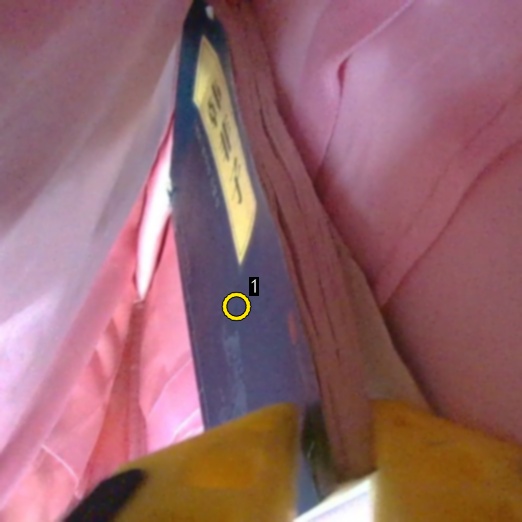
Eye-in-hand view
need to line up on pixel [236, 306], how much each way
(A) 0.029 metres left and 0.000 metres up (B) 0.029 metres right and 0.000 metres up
A
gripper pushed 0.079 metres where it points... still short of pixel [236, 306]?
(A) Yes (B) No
B
